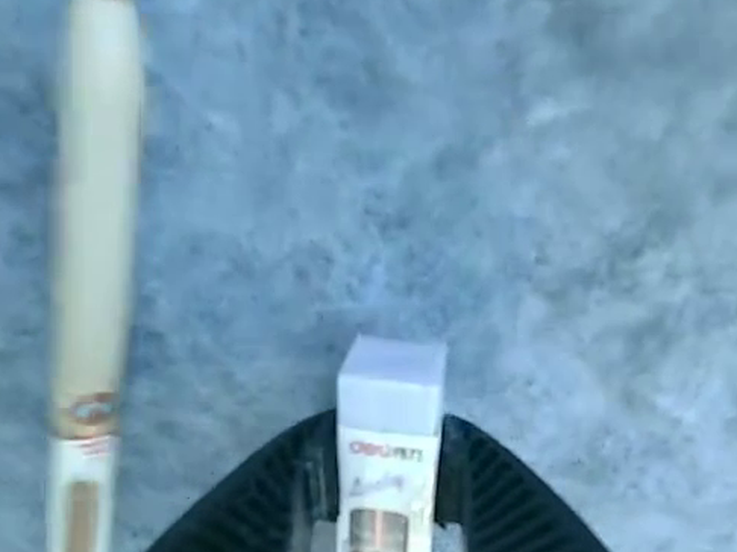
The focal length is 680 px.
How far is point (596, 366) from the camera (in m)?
0.12
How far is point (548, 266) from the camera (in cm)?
11.6
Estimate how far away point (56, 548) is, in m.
0.14
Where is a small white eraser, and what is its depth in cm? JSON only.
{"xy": [390, 396], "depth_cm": 10.8}
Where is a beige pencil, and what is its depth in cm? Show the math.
Pixel: (96, 214)
Edge pixels: (51, 281), (132, 284)
Size in pixels = √((132 - 51)² + (284 - 281)²) = 81 px
Real size ≈ 1.3 cm
Depth = focal length × real size / size in pixels = 680 × 1.3 / 81 = 10.9 cm
